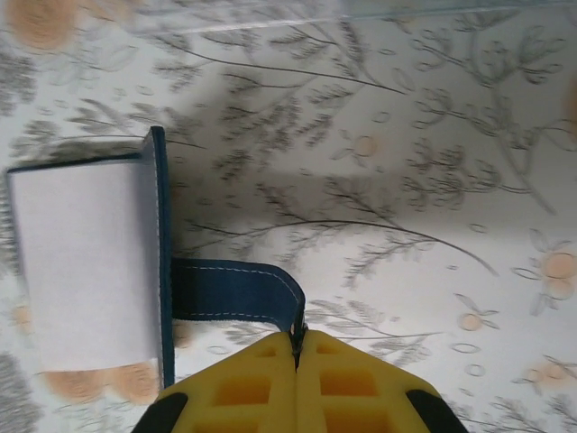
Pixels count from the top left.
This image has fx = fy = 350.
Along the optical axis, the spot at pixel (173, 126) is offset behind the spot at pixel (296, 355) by 91 millimetres.
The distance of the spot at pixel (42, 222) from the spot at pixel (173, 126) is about 75 millimetres.
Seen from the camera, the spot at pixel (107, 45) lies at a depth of 168 millimetres.
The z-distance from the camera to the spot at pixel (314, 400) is 60 millimetres.
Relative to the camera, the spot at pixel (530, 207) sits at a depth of 142 millimetres.
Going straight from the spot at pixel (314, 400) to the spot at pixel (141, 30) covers 175 millimetres.
